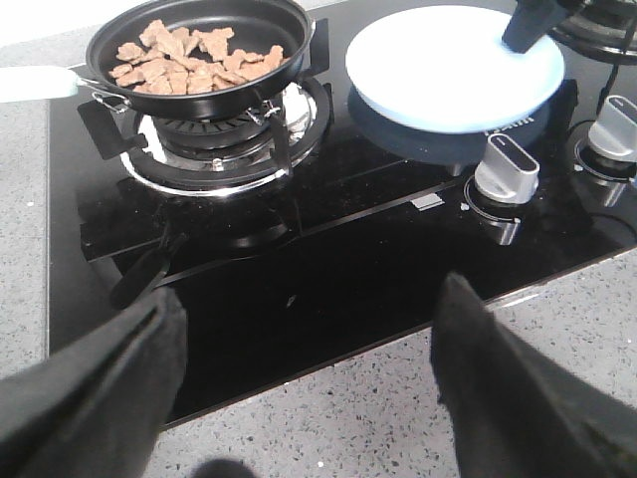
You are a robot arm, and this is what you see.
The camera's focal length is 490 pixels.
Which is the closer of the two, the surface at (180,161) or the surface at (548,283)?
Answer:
The surface at (548,283)
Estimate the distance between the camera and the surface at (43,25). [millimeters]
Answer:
576 millimetres
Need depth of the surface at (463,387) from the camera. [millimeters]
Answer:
98 millimetres
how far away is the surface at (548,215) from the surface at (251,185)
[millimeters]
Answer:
213 millimetres
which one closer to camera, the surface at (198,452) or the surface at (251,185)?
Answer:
The surface at (198,452)
